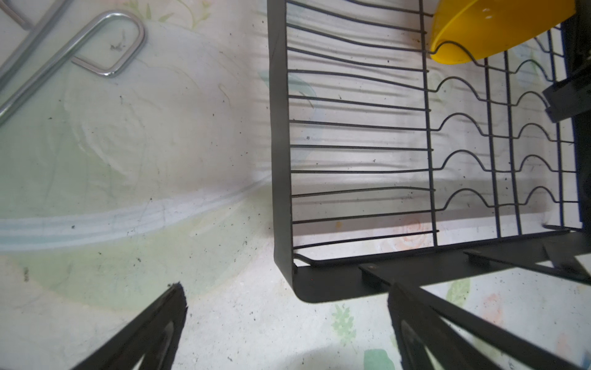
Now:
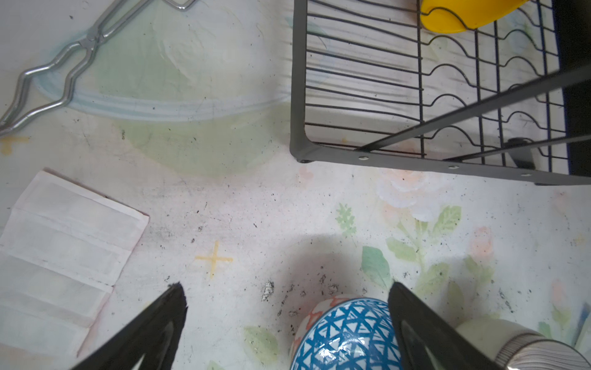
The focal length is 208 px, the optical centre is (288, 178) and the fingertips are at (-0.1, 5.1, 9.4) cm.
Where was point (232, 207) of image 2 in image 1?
[197, 342]
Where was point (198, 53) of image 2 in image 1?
[136, 136]
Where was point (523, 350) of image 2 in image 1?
out of view
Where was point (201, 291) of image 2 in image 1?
out of view
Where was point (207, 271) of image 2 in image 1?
out of view
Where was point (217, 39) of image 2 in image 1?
[164, 112]
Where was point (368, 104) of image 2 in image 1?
[369, 180]
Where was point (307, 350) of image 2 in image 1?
out of view
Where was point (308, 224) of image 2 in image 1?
[298, 341]
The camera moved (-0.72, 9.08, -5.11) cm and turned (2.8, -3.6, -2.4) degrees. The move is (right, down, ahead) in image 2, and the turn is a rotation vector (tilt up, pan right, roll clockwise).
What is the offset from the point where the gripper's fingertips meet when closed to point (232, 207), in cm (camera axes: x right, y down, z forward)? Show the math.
In image 1: (197, 342)
Lens distortion: small
With the camera's turn undone = (197, 342) rotated by (-2.8, 3.6, 2.4) degrees = (202, 351)
Disparity in y = 351 − 207 = 144 px
Pixels from centre = 351 − 178 = 173 px
Depth = (focal length × move down − pixels from centre × move ahead) ÷ disparity = (208 × 9.08 − 173 × (-5.11)) ÷ 144 = (1888.64 − (-884.03)) ÷ 144 = 2772.67 ÷ 144 = 19.3 cm
Right of the camera ≈ -5.2 cm
Down from the camera ≈ 2.5 cm
From the fingertips = (right, down, depth) − fingertips = (-5.2, 2.5, 19.3) − (-0.1, 5.1, 9.4) = (-5.1, -2.6, 9.9) cm
Would the fingertips close on that exact spot? no
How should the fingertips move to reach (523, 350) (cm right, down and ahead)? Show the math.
In image 1: out of view, so can't triangulate
Estimated depth ≈ 17.9 cm
Right of the camera ≈ 20.2 cm
Down from the camera ≈ 13.8 cm
From the fingertips = (right, down, depth) − fingertips = (20.2, 13.8, 17.9) − (-0.1, 5.1, 9.4) = (20.3, 8.7, 8.5) cm
Would the fingertips close on that exact spot? no
